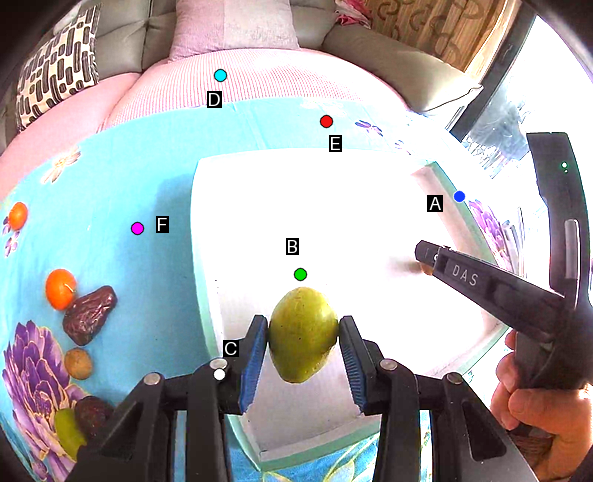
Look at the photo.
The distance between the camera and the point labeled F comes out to 7 in.
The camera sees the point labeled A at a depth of 9 in.
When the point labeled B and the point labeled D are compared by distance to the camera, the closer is the point labeled B.
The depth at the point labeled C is 3 in.
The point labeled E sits 12 in from the camera.
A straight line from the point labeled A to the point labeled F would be 14 in long.
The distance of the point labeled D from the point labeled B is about 18 in.
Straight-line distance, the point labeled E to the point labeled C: 13 in.
